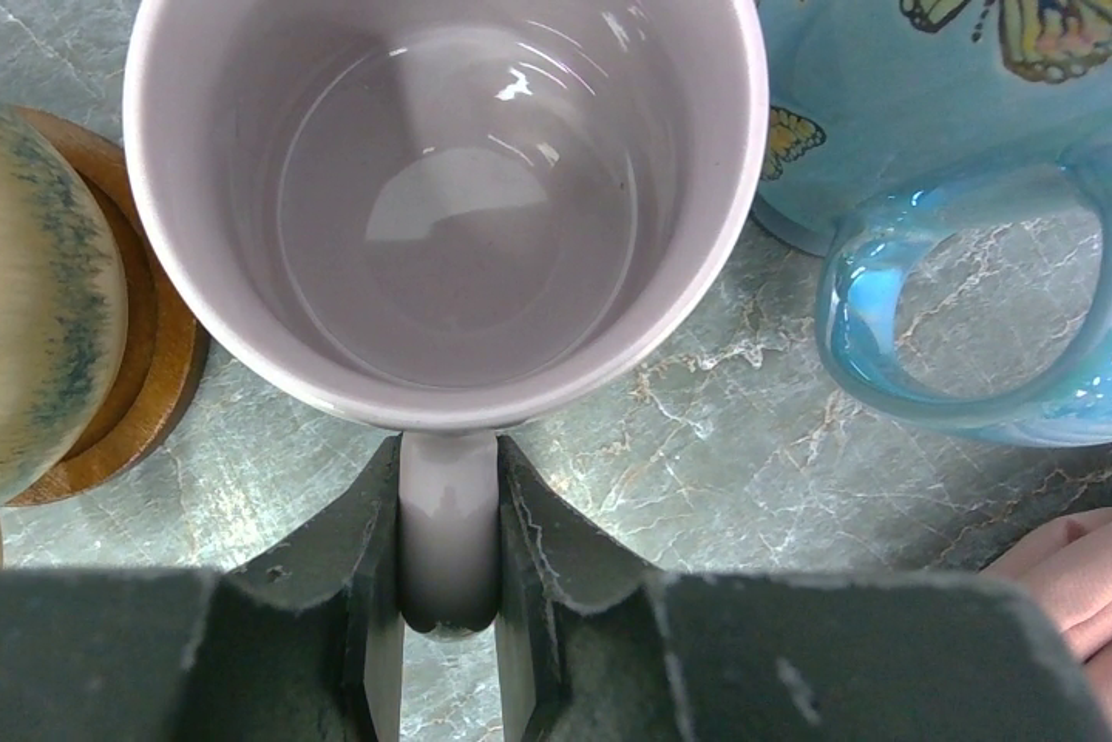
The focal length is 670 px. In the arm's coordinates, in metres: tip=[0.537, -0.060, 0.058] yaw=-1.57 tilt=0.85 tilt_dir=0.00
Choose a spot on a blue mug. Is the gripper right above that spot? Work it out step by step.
Blue mug: at (945, 96)
Going straight down, the gripper lands at: (451, 448)
Gap right in the picture ≈ 0.077 m
Gap up in the picture ≈ 0.061 m
Picture right, in the arm's axes = (cos(yaw), sin(yaw)) = (cos(-1.57), sin(-1.57)) = (0.001, -1.000)
Picture up, in the arm's axes = (-sin(yaw), cos(yaw)) = (1.000, 0.001)
Move = gap right × picture right + gap up × picture up = 0.077 × (0.001, -1.000) + 0.061 × (1.000, 0.001) = (0.061, -0.077) m
New position = tip + move = (0.537, -0.060) + (0.061, -0.077) = (0.598, -0.137) m
Distance to move = √(0.061² + (-0.077)²) = 0.098 m
Lined up (within 0.02 m)? 0.098 ≥ 0.02, so no
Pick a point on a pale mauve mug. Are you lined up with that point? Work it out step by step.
Pale mauve mug: at (445, 178)
Going straight down, the gripper lands at: (451, 448)
Gap right in the picture ≈ -0.001 m
Gap up in the picture ≈ 0.056 m
Picture right, in the arm's axes = (cos(yaw), sin(yaw)) = (cos(-1.57), sin(-1.57)) = (0.001, -1.000)
Picture up, in the arm's axes = (-sin(yaw), cos(yaw)) = (1.000, 0.001)
Move = gap right × picture right + gap up × picture up = -0.001 × (0.001, -1.000) + 0.056 × (1.000, 0.001) = (0.056, 0.001) m
New position = tip + move = (0.537, -0.060) + (0.056, 0.001) = (0.593, -0.059) m
Distance to move = √(0.056² + 0.001²) = 0.056 m
Lined up (within 0.02 m)? 0.056 ≥ 0.02, so no
